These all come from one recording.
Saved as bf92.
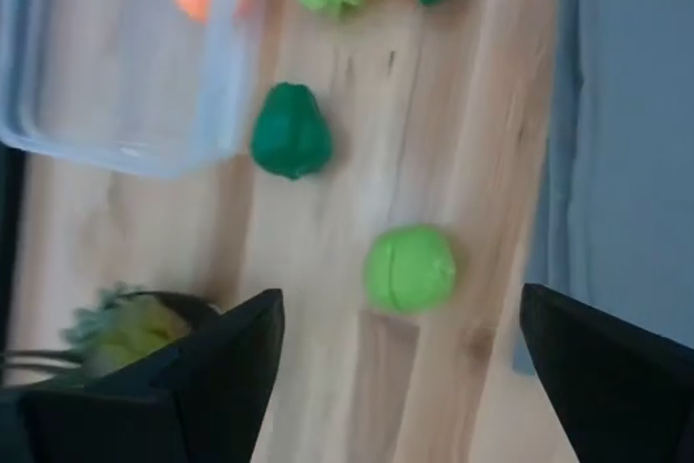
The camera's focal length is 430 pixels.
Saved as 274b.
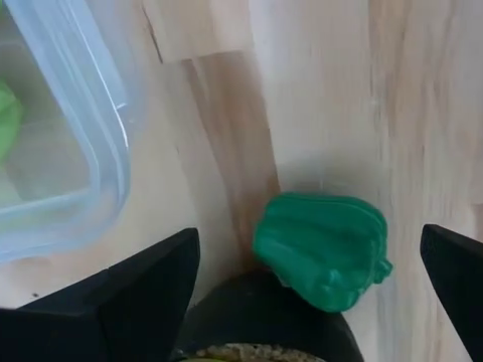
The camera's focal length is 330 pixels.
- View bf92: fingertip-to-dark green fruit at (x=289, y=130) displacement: 5.1 centimeters left; 2.7 centimeters up; 14.6 centimeters forward
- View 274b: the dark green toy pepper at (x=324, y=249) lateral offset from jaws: 0.7 centimeters right
